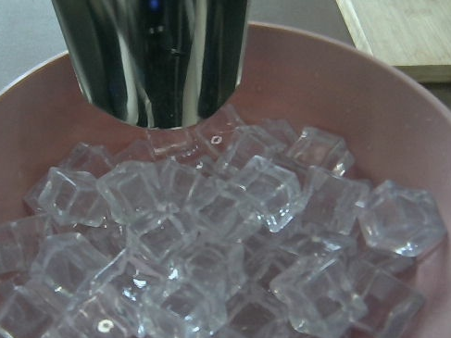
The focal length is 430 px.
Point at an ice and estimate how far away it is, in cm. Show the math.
Pixel: (401, 221)
Edge pixels: (394, 251), (412, 189)
Size in the image = sqrt((412 - 394)^2 + (251 - 189)^2) = 65 px
Physical size: about 2.8 cm
Distance = focal length * physical size / size in the image = 430 * 2.8 / 65 = 18.5 cm
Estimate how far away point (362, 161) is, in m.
0.212
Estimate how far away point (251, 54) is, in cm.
22.2
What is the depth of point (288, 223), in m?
0.202
